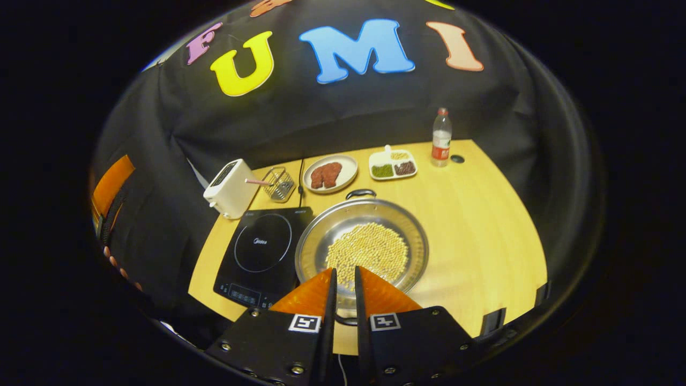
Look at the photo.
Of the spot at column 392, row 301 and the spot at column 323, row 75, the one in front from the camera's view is the spot at column 392, row 301.
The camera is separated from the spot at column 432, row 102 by 47.6 cm.
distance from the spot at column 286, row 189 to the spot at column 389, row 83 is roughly 57.8 cm
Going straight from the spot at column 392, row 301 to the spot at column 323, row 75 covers 66.2 cm.
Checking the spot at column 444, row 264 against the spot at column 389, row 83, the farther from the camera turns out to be the spot at column 389, row 83.
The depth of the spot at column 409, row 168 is 54.9 cm.
